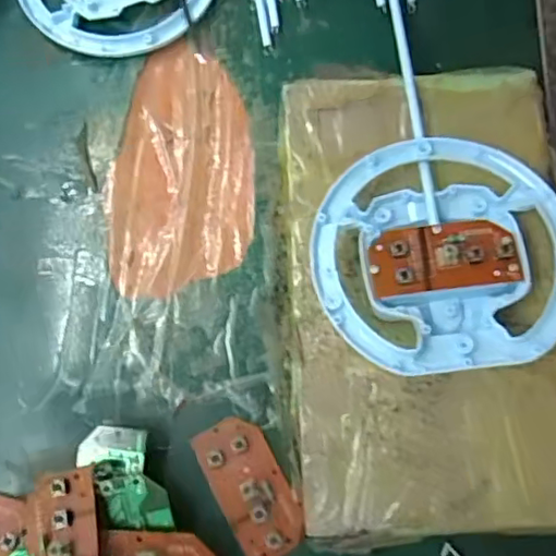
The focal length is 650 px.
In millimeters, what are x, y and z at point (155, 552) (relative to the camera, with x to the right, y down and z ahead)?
(-48, 108, 254)

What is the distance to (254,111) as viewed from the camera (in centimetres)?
33.0

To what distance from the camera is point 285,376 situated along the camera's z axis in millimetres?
277

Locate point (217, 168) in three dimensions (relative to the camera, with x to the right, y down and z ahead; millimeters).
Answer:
(-30, -54, 324)

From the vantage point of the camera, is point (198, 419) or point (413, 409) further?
point (198, 419)

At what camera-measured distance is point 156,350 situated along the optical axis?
0.976ft

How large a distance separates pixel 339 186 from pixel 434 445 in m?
0.11

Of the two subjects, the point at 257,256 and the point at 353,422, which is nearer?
the point at 353,422

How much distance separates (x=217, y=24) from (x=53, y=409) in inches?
8.27

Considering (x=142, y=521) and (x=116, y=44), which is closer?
(x=142, y=521)

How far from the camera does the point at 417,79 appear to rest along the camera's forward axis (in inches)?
12.02

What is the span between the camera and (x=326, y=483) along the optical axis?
25.4 cm

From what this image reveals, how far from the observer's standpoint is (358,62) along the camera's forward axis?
0.34 m

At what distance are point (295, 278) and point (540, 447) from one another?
0.12 meters

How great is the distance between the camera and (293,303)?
27.7cm

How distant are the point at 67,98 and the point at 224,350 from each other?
15.5cm

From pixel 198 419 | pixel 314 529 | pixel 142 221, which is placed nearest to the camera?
pixel 314 529

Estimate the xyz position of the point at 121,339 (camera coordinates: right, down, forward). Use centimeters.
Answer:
(-7.1, 2.8, 30.0)

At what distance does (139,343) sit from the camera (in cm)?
29.9

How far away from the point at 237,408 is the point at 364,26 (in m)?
0.21

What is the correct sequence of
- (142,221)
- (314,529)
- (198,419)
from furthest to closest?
(142,221) → (198,419) → (314,529)

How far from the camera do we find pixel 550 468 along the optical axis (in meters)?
0.26

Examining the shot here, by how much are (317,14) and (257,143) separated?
8.1 cm
